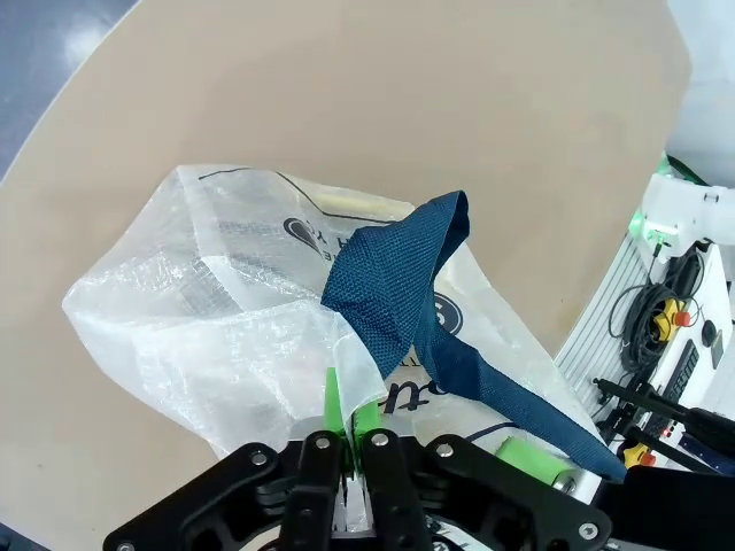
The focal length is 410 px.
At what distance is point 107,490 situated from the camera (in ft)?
1.017

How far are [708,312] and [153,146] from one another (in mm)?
1477

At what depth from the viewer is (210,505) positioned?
85 millimetres

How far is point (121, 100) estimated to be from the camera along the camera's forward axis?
0.238 meters

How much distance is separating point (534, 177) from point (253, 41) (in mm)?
312

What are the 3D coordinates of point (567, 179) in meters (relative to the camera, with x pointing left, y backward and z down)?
(-0.225, -0.439, -0.136)

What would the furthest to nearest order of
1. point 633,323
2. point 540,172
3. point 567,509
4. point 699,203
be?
point 633,323
point 699,203
point 540,172
point 567,509

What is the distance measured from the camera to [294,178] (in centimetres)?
31.2

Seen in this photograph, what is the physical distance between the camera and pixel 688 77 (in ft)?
1.752

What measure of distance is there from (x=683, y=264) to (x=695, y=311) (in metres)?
0.165

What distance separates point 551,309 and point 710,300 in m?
1.031

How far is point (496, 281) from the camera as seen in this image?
428 mm

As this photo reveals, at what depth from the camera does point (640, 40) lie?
0.448 m

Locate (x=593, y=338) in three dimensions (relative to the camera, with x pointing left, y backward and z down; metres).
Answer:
(-0.471, -0.811, 0.092)

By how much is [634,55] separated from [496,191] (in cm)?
35.6

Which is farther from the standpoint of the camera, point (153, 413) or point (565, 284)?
point (565, 284)

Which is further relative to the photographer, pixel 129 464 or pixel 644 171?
pixel 644 171

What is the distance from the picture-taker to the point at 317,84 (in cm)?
29.7

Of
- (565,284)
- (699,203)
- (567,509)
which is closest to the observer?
(567,509)

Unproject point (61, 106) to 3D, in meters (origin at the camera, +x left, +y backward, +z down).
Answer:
(0.229, -0.218, -0.138)

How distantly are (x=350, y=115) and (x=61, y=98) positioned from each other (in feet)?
0.762

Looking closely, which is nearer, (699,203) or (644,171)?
(644,171)

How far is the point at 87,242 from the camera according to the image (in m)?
0.259
